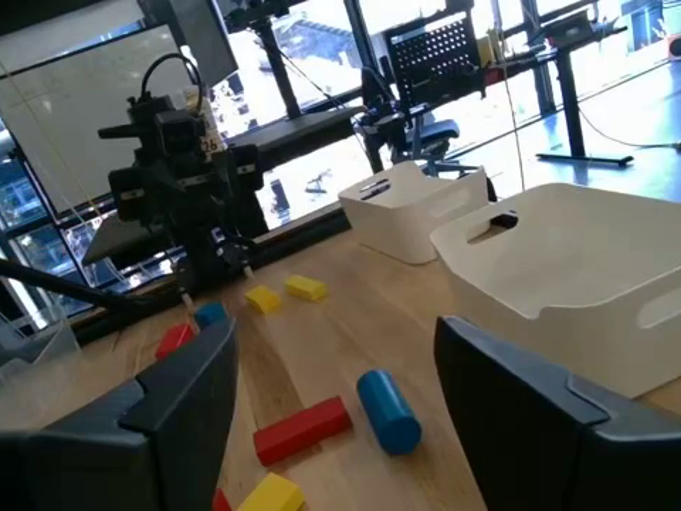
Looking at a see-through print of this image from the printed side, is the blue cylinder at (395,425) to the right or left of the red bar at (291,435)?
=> right
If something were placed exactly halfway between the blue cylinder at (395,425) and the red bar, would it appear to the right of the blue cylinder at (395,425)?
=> no
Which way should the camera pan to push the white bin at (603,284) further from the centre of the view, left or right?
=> left
